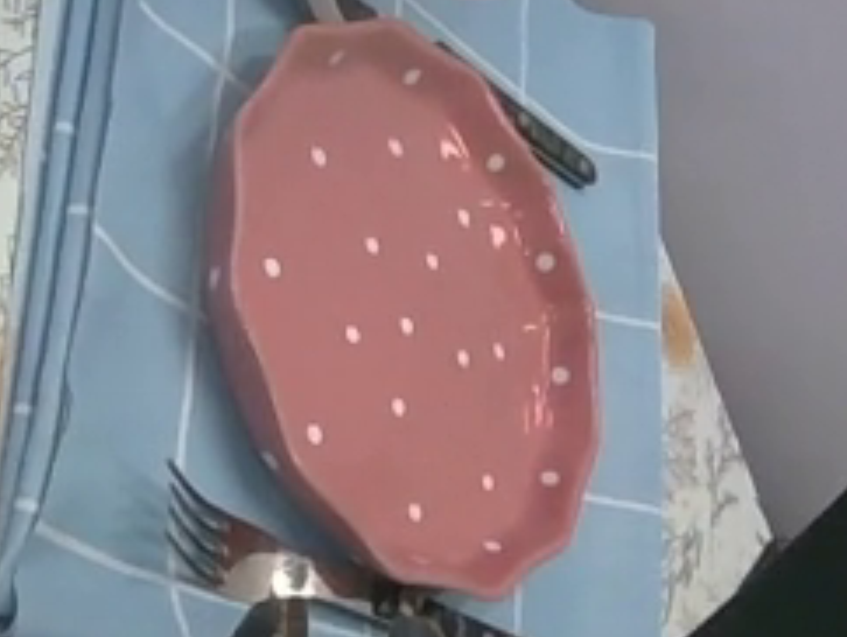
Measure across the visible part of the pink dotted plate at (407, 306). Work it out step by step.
Actual size ≈ 19.2 cm
Edges: (313, 27), (489, 599)
Size in pixels = √((489 - 313)² + (599 - 27)²) = 598 px
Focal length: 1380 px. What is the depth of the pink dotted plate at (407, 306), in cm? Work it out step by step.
Depth = focal length · actual size / size in pixels = 1380 · 19.2 / 598 = 44.3 cm
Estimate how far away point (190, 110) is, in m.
0.41
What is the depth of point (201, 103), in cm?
41.4
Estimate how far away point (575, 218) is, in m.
0.58
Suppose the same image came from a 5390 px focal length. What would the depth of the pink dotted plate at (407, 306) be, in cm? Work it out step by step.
Depth = focal length · actual size / size in pixels = 5390 · 19.2 / 598 = 173.1 cm
